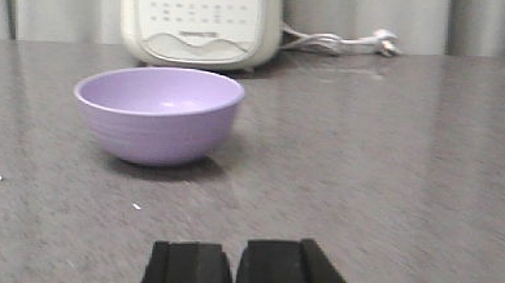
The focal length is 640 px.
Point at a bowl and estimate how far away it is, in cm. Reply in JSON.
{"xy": [165, 99], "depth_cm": 57.7}
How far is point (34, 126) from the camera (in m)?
0.602
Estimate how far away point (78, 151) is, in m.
0.546
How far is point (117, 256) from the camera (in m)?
0.388
